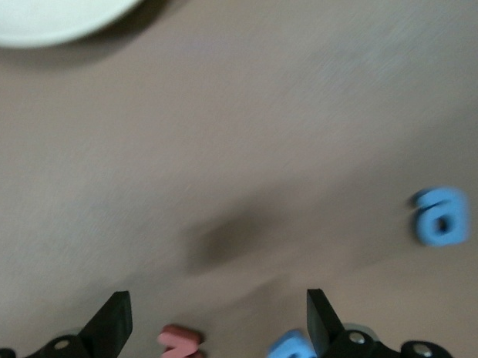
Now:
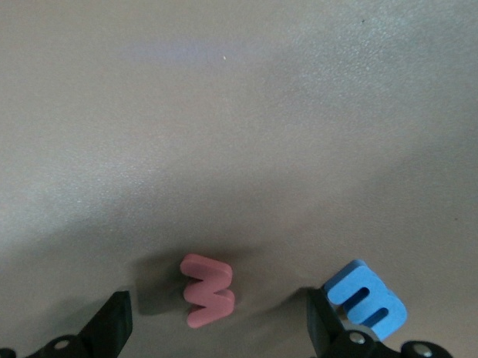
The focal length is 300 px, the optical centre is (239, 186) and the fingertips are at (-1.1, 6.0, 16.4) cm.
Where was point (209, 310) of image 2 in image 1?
out of view
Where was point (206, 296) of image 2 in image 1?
out of view
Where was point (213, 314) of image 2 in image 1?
out of view
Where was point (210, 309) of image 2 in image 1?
out of view
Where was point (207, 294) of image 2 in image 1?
[179, 357]
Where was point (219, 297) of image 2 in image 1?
out of view
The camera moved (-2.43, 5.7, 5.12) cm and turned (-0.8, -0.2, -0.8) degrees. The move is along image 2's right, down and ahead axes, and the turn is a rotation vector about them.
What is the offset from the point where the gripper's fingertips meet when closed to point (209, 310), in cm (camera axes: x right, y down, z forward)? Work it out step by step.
Match in image 1: out of view, so can't triangulate
Depth by eye ≈ 14.6 cm
Right of the camera = (x − centre x) × depth / focal length = (209 − 239) × 14.6 / 300 = -1.5 cm
Down from the camera = (y − centre y) × depth / focal length = (310 − 186) × 14.6 / 300 = 6.0 cm
Offset = (right, down, depth) − fingertips = (-1.5, 6.0, 14.6) − (-1.1, 6.0, 16.4) = (-0.4, 0.0, -1.8) cm
Between the fingers? yes
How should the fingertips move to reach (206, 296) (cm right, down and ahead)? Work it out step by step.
Match in image 1: out of view, so can't triangulate
Depth by eye ≈ 14.4 cm
Right of the camera = (x − centre x) × depth / focal length = (206 − 239) × 14.4 / 300 = -1.6 cm
Down from the camera = (y − centre y) × depth / focal length = (296 − 186) × 14.4 / 300 = 5.3 cm
Offset = (right, down, depth) − fingertips = (-1.6, 5.3, 14.4) − (-1.1, 6.0, 16.4) = (-0.5, -0.7, -2.0) cm
Between the fingers? yes
